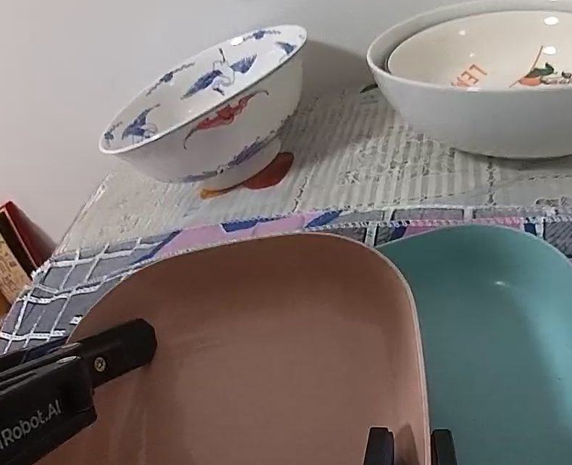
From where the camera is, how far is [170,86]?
411mm

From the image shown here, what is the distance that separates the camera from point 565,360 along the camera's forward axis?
0.14 m

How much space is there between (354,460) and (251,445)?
38 millimetres

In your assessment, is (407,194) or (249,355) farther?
(407,194)

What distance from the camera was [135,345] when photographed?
0.17 metres

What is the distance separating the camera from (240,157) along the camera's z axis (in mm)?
321

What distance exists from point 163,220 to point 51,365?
262 millimetres

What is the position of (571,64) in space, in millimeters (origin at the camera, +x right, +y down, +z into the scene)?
(204, -144, 278)

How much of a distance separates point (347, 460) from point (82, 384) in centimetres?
8.3

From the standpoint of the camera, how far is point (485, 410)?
147 millimetres

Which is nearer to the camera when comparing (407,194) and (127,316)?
(127,316)

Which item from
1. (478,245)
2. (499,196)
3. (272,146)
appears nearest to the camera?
(478,245)

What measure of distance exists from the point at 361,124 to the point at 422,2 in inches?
5.00

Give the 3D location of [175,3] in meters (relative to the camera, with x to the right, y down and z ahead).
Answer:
(-0.124, -0.233, 0.405)

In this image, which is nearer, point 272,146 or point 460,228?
point 460,228

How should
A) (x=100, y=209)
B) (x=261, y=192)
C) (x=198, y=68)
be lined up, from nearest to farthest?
(x=261, y=192), (x=198, y=68), (x=100, y=209)

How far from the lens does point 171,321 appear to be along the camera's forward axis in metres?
0.18

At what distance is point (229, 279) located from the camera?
179 mm

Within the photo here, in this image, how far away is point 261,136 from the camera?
1.037 feet

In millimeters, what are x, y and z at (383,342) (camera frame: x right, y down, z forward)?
(32, 36, 142)

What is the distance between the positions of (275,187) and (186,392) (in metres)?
0.19

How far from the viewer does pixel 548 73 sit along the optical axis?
0.29 metres

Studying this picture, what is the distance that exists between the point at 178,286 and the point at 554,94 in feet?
0.61
